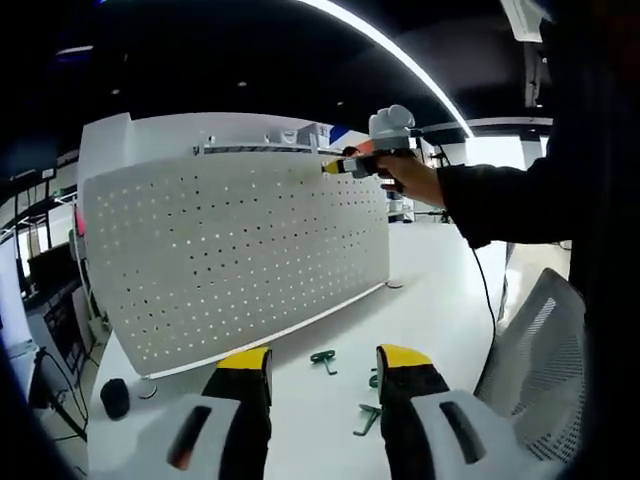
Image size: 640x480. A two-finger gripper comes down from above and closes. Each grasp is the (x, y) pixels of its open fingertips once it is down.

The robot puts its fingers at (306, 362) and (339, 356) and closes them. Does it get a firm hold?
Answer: Yes

